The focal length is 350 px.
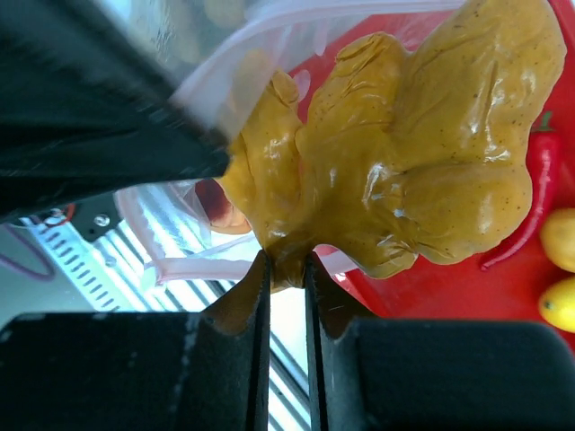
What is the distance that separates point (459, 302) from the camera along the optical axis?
0.414 meters

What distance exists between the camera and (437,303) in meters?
0.414

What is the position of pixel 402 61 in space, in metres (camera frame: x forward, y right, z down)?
(0.110, 0.035, -0.045)

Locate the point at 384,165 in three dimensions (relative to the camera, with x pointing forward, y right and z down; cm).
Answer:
(11.3, 3.0, -1.3)

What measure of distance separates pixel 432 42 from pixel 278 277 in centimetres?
9.6

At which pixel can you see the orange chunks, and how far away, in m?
(403, 153), 0.110 m

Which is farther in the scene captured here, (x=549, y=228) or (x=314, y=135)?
(x=549, y=228)

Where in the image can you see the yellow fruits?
[562,238]

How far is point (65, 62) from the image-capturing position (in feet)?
0.212

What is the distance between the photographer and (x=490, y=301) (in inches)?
16.32

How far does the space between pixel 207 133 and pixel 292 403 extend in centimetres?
42.2

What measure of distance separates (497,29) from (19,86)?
0.361 ft

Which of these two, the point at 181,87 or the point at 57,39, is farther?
the point at 181,87

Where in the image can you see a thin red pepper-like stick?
[544,169]

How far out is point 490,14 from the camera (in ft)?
0.304

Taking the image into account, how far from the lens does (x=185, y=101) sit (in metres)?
0.097

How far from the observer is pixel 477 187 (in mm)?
102

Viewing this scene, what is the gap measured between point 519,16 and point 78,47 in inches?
4.14

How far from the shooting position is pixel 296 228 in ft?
0.437

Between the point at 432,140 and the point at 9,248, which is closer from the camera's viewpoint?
the point at 432,140
